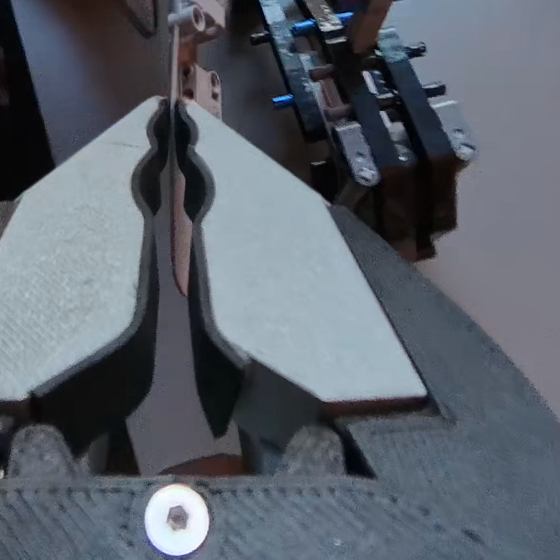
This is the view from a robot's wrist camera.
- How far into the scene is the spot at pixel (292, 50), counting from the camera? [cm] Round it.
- 21cm.
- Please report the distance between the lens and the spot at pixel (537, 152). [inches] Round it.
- The camera is 10in from the spot at pixel (537, 152).
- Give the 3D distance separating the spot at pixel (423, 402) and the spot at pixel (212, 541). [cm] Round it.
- Close to 3cm.
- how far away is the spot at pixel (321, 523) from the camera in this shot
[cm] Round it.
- Around 6cm.
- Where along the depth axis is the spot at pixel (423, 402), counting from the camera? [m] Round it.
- Approximately 0.07m.
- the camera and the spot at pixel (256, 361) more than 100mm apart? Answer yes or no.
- no
